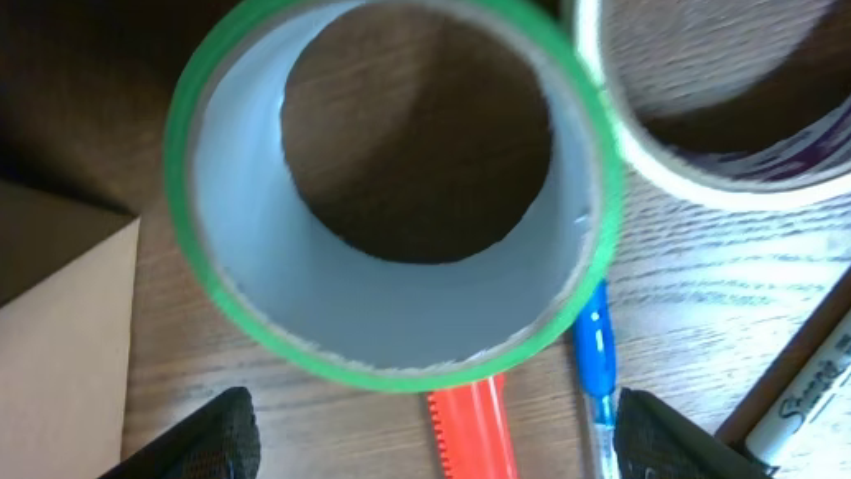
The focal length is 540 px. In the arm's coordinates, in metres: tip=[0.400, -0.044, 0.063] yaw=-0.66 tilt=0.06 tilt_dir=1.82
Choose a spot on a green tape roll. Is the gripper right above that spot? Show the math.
Green tape roll: pixel (390, 326)
Where the gripper would land: (451, 244)
Error right in the image ~ -0.014 m
Error up in the image ~ -0.007 m
Image right, in the arm's axes = (cos(yaw), sin(yaw)) = (cos(-0.66), sin(-0.66)) = (0.790, -0.613)
Image up, in the arm's axes = (-sin(yaw), cos(yaw)) = (0.613, 0.790)
Move = error right * image right + error up * image up = -0.014 * (0.790, -0.613) + (-0.007) * (0.613, 0.790) = (-0.015, 0.003) m
Goal = tip + move = (0.400, -0.044) + (-0.015, 0.003) = (0.385, -0.041) m
Distance to move = sqrt((-0.015)**2 + 0.003**2) = 0.015 m
Lined up (within 0.02 m)? 0.015 < 0.02, so yes
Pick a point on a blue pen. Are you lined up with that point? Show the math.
Blue pen: pixel (593, 330)
Where the gripper would land: (451, 244)
Error right in the image ~ 0.043 m
Error up in the image ~ -0.023 m
Image right, in the arm's axes = (cos(yaw), sin(yaw)) = (cos(-0.66), sin(-0.66)) = (0.790, -0.613)
Image up, in the arm's axes = (-sin(yaw), cos(yaw)) = (0.613, 0.790)
Move = error right * image right + error up * image up = 0.043 * (0.790, -0.613) + (-0.023) * (0.613, 0.790) = (0.020, -0.045) m
Goal = tip + move = (0.400, -0.044) + (0.020, -0.045) = (0.420, -0.089) m
Distance to move = sqrt(0.020**2 + (-0.045)**2) = 0.049 m
Lined up (within 0.02 m)? 0.049 >= 0.02, so no
